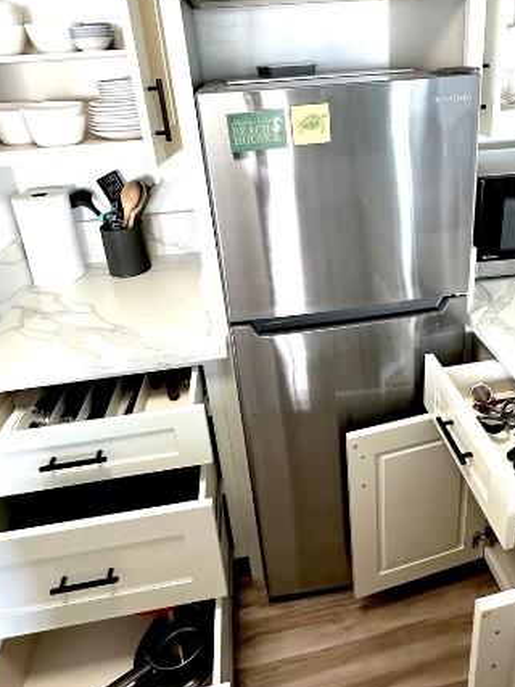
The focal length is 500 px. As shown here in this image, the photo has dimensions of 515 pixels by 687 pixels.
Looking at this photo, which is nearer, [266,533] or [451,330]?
[451,330]

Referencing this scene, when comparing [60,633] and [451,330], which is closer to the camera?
[451,330]

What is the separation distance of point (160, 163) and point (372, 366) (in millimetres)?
749

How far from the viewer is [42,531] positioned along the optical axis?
4.19ft

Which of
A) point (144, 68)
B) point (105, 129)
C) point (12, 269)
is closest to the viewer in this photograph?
point (144, 68)

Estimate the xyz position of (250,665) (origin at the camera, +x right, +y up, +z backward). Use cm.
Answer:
(0, -88, -164)

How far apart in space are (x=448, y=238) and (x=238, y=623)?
1.33 meters

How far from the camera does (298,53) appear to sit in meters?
1.40

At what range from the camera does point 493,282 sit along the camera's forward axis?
1431mm

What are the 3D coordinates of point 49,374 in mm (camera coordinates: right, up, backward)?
(-473, -52, -1268)

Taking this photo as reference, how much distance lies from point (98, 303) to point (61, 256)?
23 centimetres

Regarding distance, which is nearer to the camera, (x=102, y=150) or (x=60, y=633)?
(x=102, y=150)

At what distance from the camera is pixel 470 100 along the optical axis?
3.20 ft

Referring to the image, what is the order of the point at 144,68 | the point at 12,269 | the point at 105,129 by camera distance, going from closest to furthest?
the point at 144,68 < the point at 105,129 < the point at 12,269

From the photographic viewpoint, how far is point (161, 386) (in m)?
1.50

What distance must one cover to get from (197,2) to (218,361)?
3.23 feet

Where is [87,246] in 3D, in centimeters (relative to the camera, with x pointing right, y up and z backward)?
(-56, 34, -172)

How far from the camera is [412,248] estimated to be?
1.16 meters

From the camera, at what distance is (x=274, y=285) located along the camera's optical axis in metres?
1.18

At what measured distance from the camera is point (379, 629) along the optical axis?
5.42ft

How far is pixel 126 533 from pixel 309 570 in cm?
66

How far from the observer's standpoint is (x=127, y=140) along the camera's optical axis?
1264 mm

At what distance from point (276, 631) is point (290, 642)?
56 millimetres
